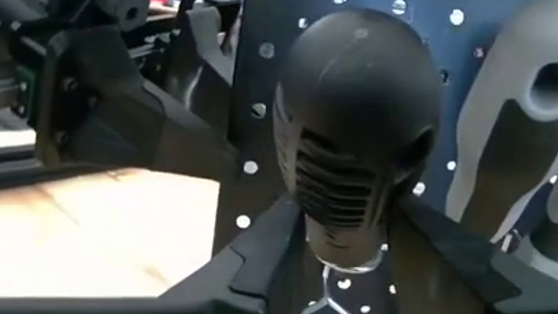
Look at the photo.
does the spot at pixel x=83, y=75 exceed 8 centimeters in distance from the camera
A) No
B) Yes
B)
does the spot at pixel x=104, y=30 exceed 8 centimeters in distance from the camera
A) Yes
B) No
A)
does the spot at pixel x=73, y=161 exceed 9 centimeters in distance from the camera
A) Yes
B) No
A)
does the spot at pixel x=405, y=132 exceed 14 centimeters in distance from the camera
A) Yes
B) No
B)
